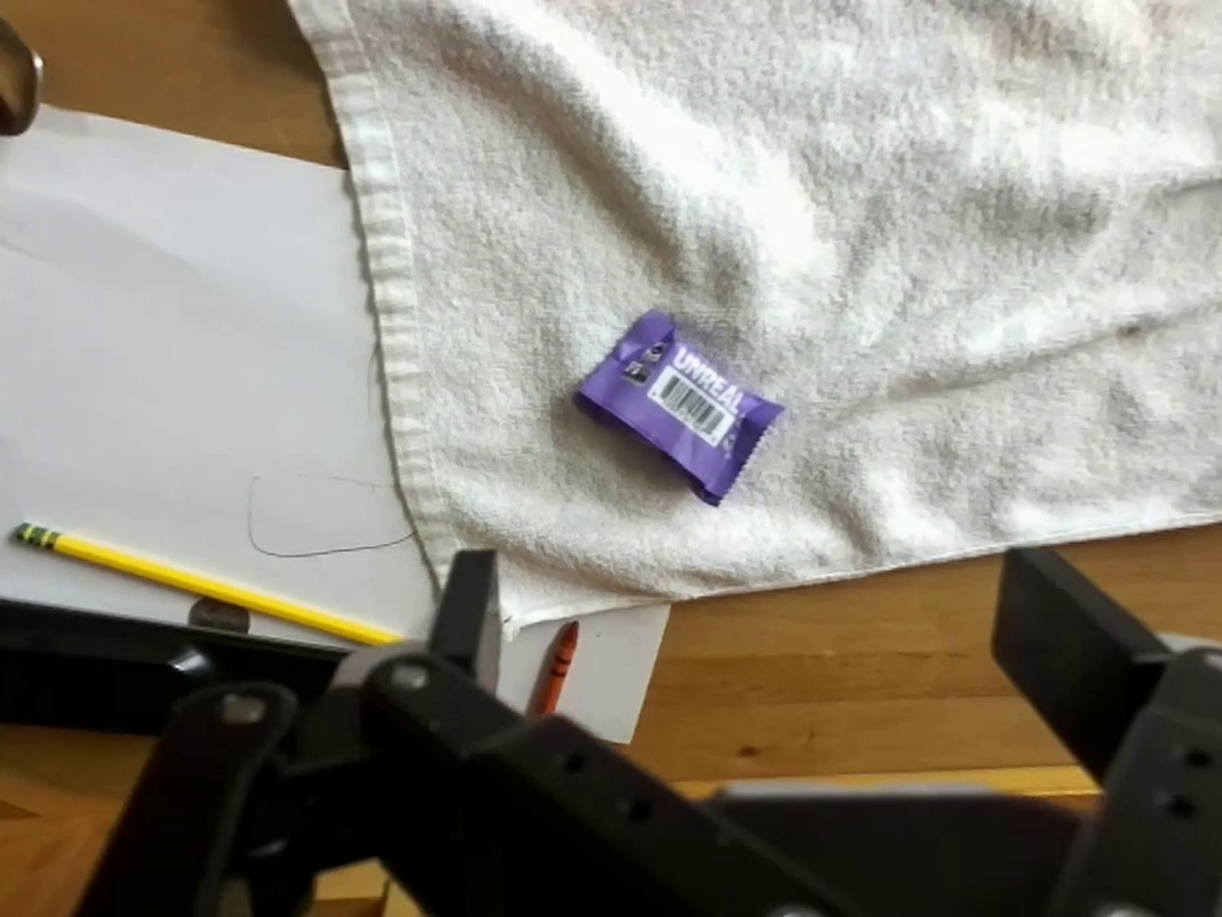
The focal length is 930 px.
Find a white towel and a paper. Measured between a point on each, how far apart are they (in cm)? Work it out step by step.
White towel: pixel (969, 254), depth ≈ 35.0 cm
Paper: pixel (164, 317), depth ≈ 34.5 cm
Gap across the image ≈ 30.0 cm
Depth gap = 35.0 - 34.5 = 0.5 cm
Straight-line distance = sqrt(gap across the image^2 + depth gap^2) = sqrt(30.0^2 + 0.5^2) = 30.0 cm
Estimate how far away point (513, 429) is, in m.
0.365
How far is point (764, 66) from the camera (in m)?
0.321
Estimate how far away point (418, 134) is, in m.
0.325
